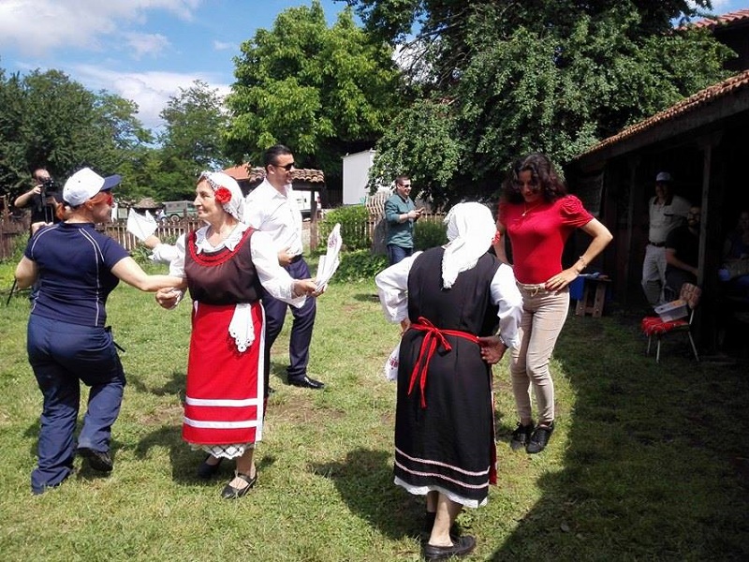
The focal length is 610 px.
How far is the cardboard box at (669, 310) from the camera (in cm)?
625.0
